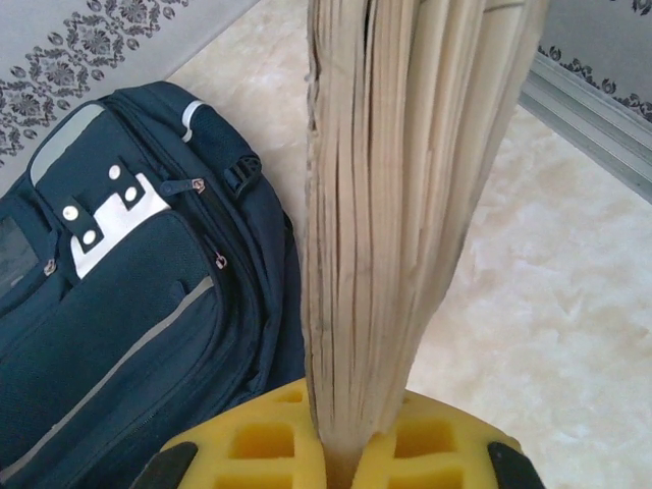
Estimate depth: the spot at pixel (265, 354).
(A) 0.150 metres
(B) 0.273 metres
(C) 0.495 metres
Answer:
(B) 0.273 metres
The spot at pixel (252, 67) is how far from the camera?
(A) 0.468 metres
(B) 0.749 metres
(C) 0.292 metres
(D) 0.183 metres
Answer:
(A) 0.468 metres
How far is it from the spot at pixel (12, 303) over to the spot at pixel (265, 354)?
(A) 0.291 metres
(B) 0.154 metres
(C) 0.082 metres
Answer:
(A) 0.291 metres
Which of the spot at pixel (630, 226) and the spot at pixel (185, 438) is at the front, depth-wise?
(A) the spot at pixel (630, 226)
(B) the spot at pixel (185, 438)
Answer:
(B) the spot at pixel (185, 438)
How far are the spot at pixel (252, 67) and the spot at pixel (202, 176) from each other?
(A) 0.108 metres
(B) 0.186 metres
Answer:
(B) 0.186 metres
